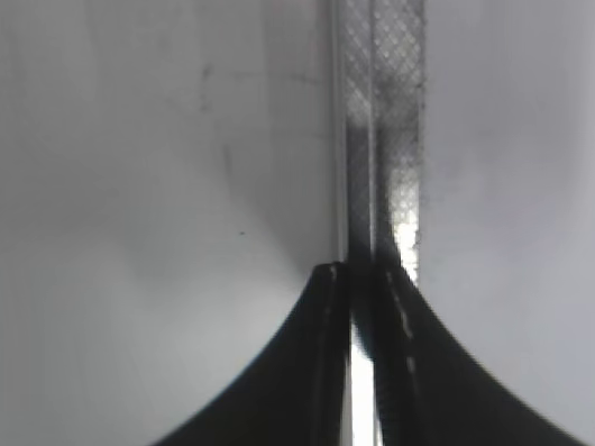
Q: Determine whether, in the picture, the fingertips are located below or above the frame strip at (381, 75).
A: below
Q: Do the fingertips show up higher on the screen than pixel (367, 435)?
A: yes
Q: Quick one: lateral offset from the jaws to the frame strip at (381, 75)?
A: right: 0.6 cm
